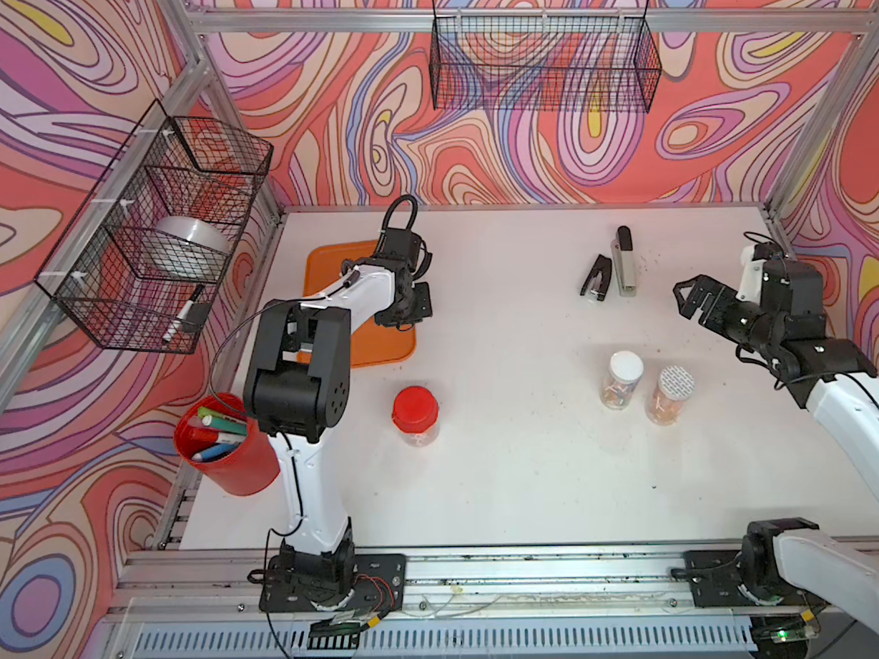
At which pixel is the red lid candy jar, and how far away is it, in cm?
(414, 408), 82.1 cm
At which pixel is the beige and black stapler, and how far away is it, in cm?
(623, 246), 109.1 cm
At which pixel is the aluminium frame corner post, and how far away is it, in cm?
(835, 93), 101.8 cm
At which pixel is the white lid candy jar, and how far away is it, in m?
(627, 367), 0.843 m
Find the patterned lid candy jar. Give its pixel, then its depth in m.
(676, 384), 0.821 m
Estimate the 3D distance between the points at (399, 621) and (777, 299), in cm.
66.2
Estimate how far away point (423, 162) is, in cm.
117.3
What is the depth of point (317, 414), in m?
0.534
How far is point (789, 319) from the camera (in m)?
0.608
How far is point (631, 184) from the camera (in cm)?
121.9
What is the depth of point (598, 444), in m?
0.881
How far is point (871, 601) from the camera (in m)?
0.489
